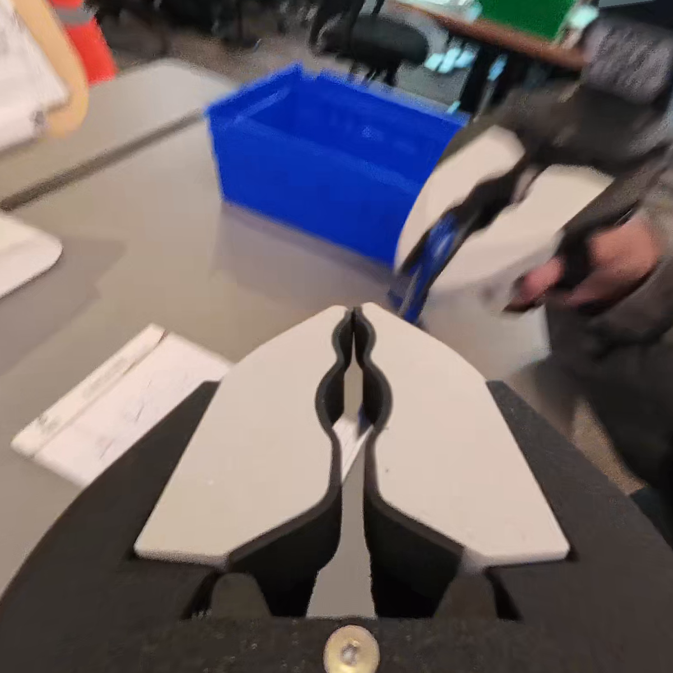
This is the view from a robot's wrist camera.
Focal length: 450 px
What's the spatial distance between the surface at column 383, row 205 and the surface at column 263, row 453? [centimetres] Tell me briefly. Estimated: 40.2 cm.
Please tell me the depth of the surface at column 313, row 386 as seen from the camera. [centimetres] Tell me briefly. It's about 9.4 cm away.
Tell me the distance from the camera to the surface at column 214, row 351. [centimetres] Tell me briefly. Looks like 38.6 cm.
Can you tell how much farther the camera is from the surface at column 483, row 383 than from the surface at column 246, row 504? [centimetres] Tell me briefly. My estimate is 2.3 cm.
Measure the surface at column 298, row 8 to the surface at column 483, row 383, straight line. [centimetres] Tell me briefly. I'd say 469.3 cm.
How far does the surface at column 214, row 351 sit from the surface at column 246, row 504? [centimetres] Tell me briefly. approx 32.8 cm
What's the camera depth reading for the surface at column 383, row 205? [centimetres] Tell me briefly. The surface at column 383, row 205 sits about 44.7 cm away.
